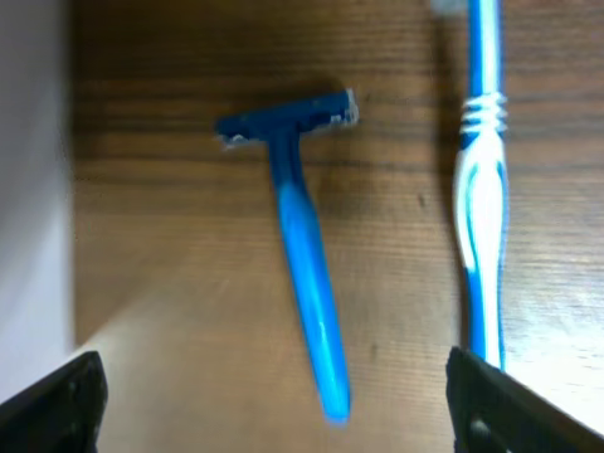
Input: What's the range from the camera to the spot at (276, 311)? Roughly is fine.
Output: approximately 15 centimetres
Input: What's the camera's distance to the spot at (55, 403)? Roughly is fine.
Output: approximately 7 centimetres
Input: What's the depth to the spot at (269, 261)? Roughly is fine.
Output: approximately 15 centimetres
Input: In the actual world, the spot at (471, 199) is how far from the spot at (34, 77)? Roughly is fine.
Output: approximately 15 centimetres
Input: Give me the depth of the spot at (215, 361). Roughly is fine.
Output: approximately 17 centimetres
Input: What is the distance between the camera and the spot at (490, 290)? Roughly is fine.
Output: approximately 13 centimetres
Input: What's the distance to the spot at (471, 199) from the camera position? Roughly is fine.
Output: approximately 12 centimetres
